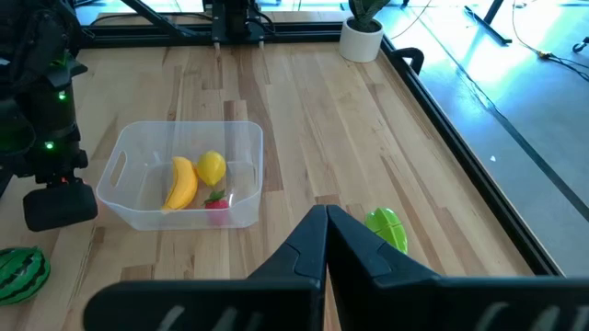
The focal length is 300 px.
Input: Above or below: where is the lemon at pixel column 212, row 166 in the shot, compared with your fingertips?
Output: Above
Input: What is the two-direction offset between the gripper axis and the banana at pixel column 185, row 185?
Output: Left by 172 millimeters / down by 118 millimeters
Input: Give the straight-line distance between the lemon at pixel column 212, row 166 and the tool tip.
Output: Approximately 360 millimeters
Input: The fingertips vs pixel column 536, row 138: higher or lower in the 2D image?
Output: Lower
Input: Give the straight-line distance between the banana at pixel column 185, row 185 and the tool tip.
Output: Approximately 360 millimeters
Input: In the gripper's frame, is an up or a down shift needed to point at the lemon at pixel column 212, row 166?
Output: Down
